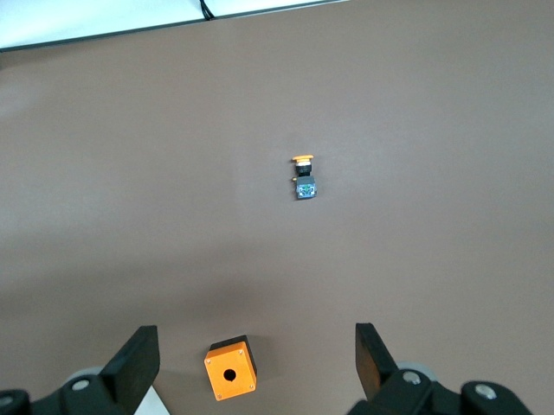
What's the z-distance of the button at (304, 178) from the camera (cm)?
60.3 centimeters or so.
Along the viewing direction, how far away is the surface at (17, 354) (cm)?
I'd estimate 64.4 centimeters.
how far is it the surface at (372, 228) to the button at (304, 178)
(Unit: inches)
Roughly 6.4 inches.
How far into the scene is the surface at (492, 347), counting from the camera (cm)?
Around 64.1 centimeters.
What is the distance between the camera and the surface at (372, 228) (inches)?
About 24.9 inches.
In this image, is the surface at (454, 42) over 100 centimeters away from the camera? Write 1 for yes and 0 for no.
0
